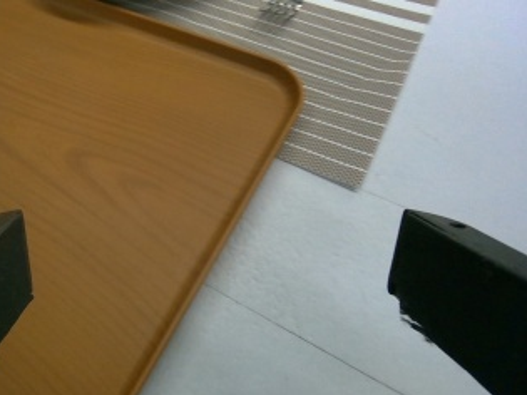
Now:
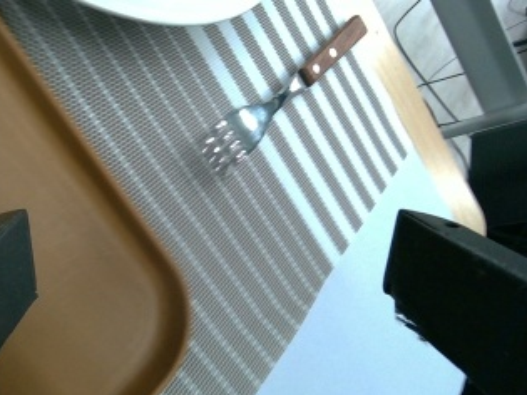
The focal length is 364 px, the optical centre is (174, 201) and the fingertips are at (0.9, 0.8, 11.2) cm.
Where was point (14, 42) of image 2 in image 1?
[141, 15]
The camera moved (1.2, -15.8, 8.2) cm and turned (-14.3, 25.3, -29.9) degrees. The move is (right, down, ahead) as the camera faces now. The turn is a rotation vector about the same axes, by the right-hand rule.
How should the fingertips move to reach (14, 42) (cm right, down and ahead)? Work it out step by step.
Same point in image 1: (141, 15)
Lens distortion: small
With the camera's turn undone = (141, 15) rotated by (14.3, -25.3, 29.9) degrees = (108, -178)
Parallax in y = -178 - 42 = -220 px
Pixels from centre = -178 - 201 = -379 px
Depth = (focal length * move down - pixels from centre * move ahead) / parallax = (364 * (-15.8) - (-379) * 8.2) / (-220) = (-5751.2 - (-3107.8)) / (-220) = -2643.4 / (-220) = 12.0 cm
Right of the camera = (x - centre x) * depth / focal length = (14 - 174) * 12.0 / 364 = -5.3 cm
Down from the camera = (y - centre y) * depth / focal length = (42 - 201) * 12.0 / 364 = -5.2 cm
Offset = (right, down, depth) - fingertips = (-5.3, -5.2, 12.0) - (0.9, 0.8, 11.2) = (-6.2, -6.0, 0.8) cm
Would closing now pinch that exact spot? no
